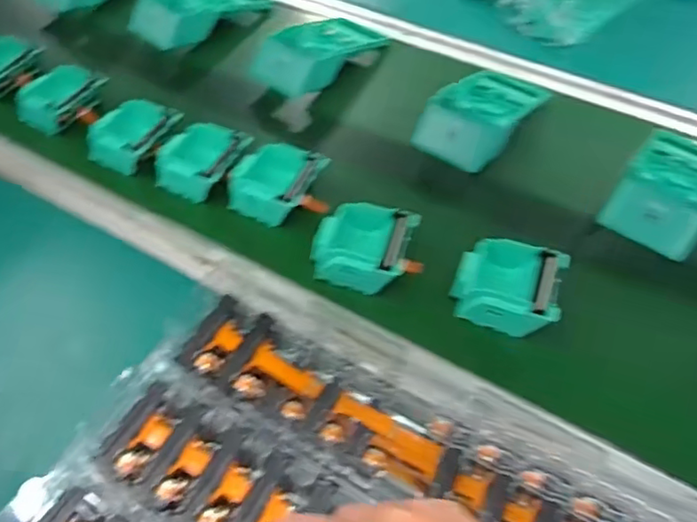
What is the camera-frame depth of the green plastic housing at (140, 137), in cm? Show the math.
Edges: (152, 102), (99, 165)
Physical span across the line of sight: about 8.7 cm
Span in pixels = sqrt((152 - 99)^2 + (165 - 102)^2) = 82 px
Focal length: about 600 px
Distance from the camera = focal length * physical span / span in pixels = 600 * 8.7 / 82 = 63.7 cm
